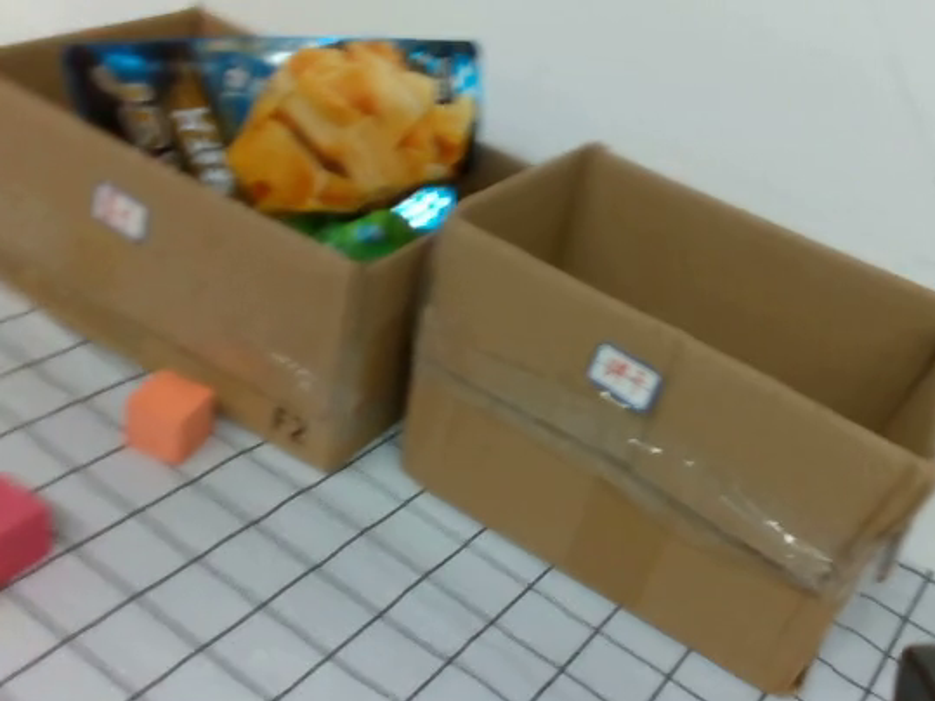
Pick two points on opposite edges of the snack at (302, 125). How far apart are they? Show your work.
Physical size ≈ 21.8 cm
Endpoints: (96, 121), (474, 129)
Size in the image = √((474 - 96)² + (129 - 121)²) = 378 px
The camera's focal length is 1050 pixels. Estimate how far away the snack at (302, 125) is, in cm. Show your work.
Depth = focal length × physical size / size in the image = 1050 × 21.8 / 378 = 60.6 cm
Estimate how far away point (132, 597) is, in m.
0.55
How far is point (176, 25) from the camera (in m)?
0.78
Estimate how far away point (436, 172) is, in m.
0.67
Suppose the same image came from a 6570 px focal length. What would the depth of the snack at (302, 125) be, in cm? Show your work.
Depth = focal length × physical size / size in the image = 6570 × 21.8 / 378 = 378.9 cm
